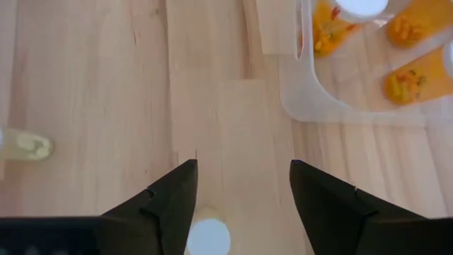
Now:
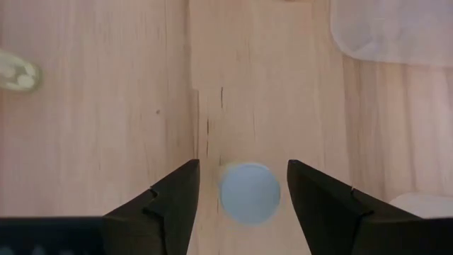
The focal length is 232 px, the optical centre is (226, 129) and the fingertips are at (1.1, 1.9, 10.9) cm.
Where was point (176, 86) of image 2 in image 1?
[160, 150]
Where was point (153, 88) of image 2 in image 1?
[141, 152]
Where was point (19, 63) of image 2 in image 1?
[38, 139]
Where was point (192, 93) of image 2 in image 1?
[172, 155]
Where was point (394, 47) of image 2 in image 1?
[331, 112]
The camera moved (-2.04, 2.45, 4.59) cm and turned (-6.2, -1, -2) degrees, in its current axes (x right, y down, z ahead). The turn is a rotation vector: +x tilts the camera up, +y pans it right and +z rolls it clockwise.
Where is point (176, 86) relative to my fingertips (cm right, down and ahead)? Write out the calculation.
In image 1: (160, 150)
Lens distortion: small
Without the rotation = (160, 150) rotated by (6.2, 1, 2) degrees = (164, 123)
Parallax in y = 123 - 86 = 37 px
Pixels from centre = 123 - 129 = -6 px
Depth = (focal length * move down - pixels from centre * move ahead) / parallax = (232 * 2.45 - (-6) * 4.59) / 37 = (568.4 - (-27.54)) / 37 = 595.94 / 37 = 16.1 cm
Right of the camera = (x - centre x) * depth / focal length = (176 - 226) * 16.1 / 232 = -3.5 cm
Down from the camera = (y - centre y) * depth / focal length = (86 - 129) * 16.1 / 232 = -3.0 cm
Offset = (right, down, depth) - fingertips = (-3.5, -3.0, 16.1) - (1.1, 1.9, 10.9) = (-4.6, -4.9, 5.2) cm
Would the fingertips close on that exact spot? no
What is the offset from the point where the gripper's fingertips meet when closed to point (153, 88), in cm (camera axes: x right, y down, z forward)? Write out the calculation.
In image 1: (141, 152)
Lens distortion: small
Without the rotation = (141, 152) rotated by (6.2, 1, 2) degrees = (146, 124)
Parallax in y = 124 - 88 = 36 px
Pixels from centre = 124 - 129 = -5 px
Depth = (focal length * move down - pixels from centre * move ahead) / parallax = (232 * 2.45 - (-5) * 4.59) / 36 = (568.4 - (-22.95)) / 36 = 591.35 / 36 = 16.4 cm
Right of the camera = (x - centre x) * depth / focal length = (153 - 226) * 16.4 / 232 = -5.2 cm
Down from the camera = (y - centre y) * depth / focal length = (88 - 129) * 16.4 / 232 = -2.9 cm
Offset = (right, down, depth) - fingertips = (-5.2, -2.9, 16.4) - (1.1, 1.9, 10.9) = (-6.3, -4.8, 5.5) cm
Would the fingertips close on that exact spot? no
